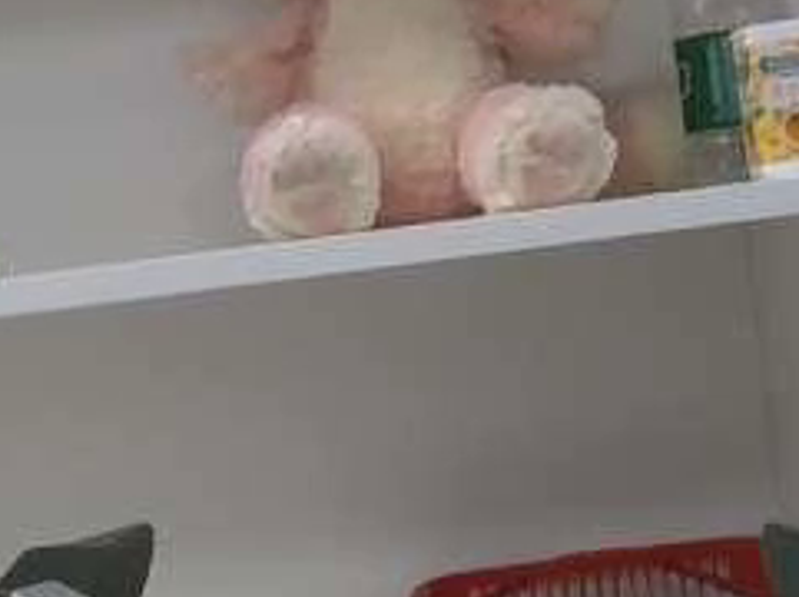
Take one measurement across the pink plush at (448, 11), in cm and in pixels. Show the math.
Physical span ~ 19.2 cm
Edges: (278, 15), (610, 8)
Span in the image = sqrt((610 - 278)**2 + (15 - 8)**2) = 332 px
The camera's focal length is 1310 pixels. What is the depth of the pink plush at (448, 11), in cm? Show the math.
Depth = focal length * physical span / span in the image = 1310 * 19.2 / 332 = 75.8 cm
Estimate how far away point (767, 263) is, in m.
0.837
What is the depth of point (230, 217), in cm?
86.4
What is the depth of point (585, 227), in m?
0.627
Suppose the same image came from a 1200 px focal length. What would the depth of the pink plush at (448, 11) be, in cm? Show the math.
Depth = focal length * physical span / span in the image = 1200 * 19.2 / 332 = 69.4 cm
